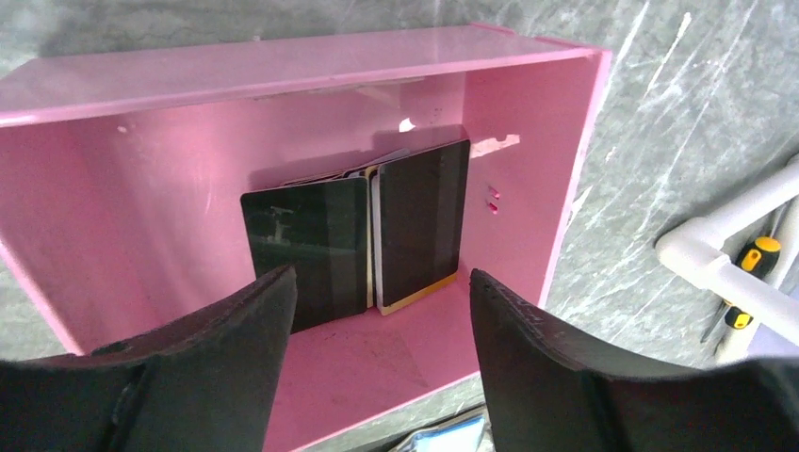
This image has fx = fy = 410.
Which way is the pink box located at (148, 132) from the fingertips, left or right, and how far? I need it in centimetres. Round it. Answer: left by 9cm
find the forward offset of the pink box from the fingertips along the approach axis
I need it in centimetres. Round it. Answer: about 4cm
